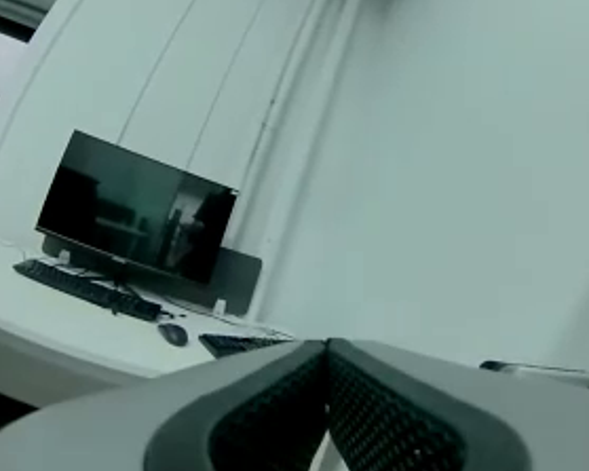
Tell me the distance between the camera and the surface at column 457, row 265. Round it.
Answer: Approx. 79cm
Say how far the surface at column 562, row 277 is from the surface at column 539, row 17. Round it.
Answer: Approx. 77cm
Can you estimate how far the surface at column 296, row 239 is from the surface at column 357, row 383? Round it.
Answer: Approx. 137cm
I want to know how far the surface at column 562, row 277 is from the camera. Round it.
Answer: Approx. 53cm
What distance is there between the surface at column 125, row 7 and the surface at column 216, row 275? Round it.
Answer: Approx. 126cm
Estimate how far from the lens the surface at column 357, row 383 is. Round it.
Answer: Approx. 9cm
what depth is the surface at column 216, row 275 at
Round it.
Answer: Approx. 123cm
